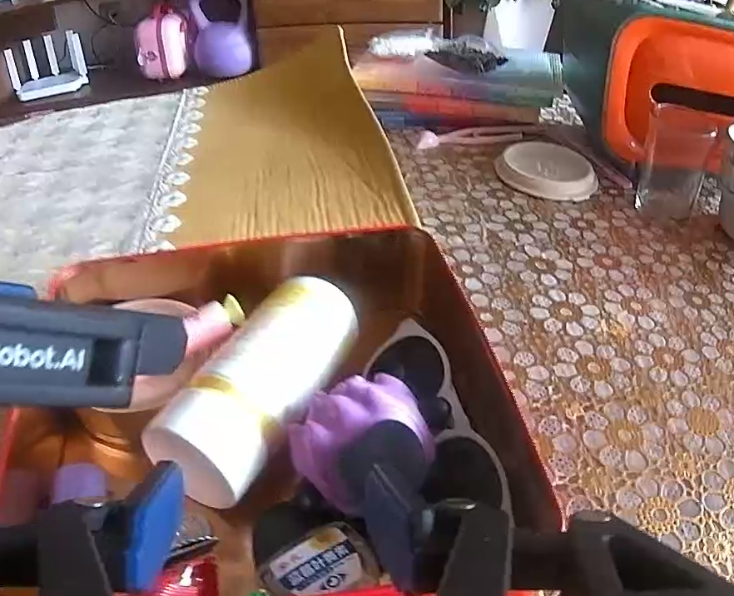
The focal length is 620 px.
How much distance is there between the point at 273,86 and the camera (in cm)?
59.5

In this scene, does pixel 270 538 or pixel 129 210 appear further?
pixel 129 210

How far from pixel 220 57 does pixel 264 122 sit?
46.04 inches

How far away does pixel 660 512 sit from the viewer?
0.239 m

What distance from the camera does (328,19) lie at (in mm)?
1514

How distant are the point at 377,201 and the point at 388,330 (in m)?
0.158

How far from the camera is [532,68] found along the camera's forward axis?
52.8 centimetres

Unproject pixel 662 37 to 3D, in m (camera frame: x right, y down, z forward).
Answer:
(0.225, -0.194, 0.397)

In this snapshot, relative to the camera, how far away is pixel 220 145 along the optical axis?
0.516 metres

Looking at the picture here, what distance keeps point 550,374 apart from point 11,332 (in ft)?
0.871

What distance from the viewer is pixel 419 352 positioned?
0.887ft

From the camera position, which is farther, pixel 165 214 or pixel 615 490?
pixel 165 214

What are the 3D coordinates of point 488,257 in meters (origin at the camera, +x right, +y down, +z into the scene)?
(0.077, -0.026, 0.388)

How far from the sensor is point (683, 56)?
40.2 centimetres

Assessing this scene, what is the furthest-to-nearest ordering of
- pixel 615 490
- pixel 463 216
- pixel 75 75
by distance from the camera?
pixel 75 75, pixel 463 216, pixel 615 490

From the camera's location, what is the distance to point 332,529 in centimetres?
20.8

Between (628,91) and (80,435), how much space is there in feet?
1.422
